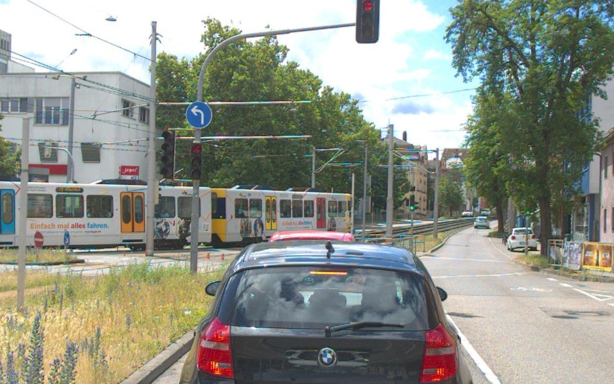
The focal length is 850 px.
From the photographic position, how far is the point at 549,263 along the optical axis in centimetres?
3296

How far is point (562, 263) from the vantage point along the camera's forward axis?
103 feet

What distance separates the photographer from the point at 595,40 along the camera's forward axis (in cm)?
3498

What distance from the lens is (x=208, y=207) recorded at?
1913 inches

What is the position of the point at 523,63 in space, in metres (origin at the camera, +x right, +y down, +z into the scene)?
(10.11, -5.71, 40.05)

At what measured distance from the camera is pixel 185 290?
14208mm

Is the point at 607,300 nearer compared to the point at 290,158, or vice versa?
the point at 607,300

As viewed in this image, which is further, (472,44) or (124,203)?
(124,203)

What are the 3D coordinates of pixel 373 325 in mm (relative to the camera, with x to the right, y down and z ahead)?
(344, 664, 4396)

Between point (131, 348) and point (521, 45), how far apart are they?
36.4 metres

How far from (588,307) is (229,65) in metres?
61.2

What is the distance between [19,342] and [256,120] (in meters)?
68.1

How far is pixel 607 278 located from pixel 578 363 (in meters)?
18.0

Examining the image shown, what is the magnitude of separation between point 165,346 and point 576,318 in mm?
8569

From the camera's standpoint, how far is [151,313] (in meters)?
12.1

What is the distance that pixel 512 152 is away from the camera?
128 feet

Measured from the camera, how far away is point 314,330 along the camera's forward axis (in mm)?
4400

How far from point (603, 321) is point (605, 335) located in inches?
80.3

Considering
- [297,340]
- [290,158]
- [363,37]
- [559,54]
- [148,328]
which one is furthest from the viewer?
[290,158]

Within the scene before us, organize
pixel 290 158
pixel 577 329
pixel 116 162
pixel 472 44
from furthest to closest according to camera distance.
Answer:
1. pixel 290 158
2. pixel 116 162
3. pixel 472 44
4. pixel 577 329

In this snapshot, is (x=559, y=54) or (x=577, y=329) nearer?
(x=577, y=329)

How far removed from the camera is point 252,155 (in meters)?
71.2

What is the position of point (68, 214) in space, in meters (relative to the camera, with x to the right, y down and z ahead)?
(-12.83, 1.15, 45.30)
